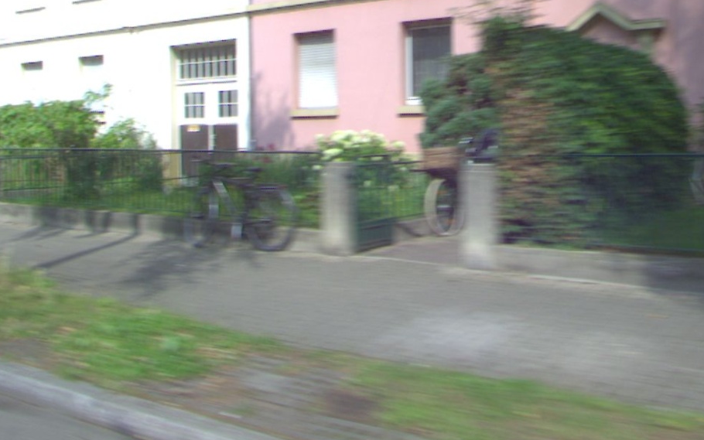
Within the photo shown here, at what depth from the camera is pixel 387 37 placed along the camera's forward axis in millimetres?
14950

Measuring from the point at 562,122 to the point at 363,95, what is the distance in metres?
8.95

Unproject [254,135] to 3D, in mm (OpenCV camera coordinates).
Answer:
(-2205, -1874, 17465)

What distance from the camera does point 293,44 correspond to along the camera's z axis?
1652cm

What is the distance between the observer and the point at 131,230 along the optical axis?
10.7 m

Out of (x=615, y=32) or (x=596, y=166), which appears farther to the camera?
(x=615, y=32)

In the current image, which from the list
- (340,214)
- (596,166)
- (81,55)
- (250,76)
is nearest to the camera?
(596,166)

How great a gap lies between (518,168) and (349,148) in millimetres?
7024

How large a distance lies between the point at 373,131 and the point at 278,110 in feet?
8.62

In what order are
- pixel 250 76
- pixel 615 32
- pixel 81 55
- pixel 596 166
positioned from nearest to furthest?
1. pixel 596 166
2. pixel 615 32
3. pixel 250 76
4. pixel 81 55

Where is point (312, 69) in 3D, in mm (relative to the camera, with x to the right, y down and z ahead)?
(-857, -3185, 16513)

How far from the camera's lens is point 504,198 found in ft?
24.0

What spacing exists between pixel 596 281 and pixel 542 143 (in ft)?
4.31

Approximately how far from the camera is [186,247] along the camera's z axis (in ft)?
31.8

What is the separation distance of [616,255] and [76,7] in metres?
18.5

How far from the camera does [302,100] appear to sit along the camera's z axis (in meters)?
16.7

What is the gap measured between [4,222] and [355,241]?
6.92 m

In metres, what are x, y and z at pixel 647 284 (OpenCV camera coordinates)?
(2.53, 0.53, 6.43)

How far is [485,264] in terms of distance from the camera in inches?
288

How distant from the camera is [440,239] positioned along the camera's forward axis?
958 centimetres

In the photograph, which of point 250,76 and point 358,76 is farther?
point 250,76

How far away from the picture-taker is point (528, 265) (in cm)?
712

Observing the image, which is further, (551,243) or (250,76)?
(250,76)
